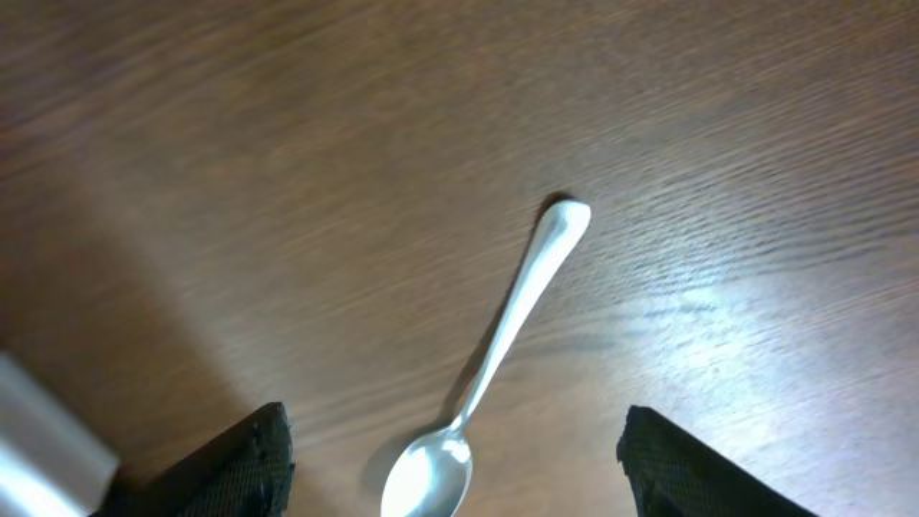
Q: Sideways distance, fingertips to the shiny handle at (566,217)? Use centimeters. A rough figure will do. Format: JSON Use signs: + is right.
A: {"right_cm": 4}
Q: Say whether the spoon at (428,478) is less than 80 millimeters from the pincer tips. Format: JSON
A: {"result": false}
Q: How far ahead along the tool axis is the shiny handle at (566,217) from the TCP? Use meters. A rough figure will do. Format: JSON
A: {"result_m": 0.11}
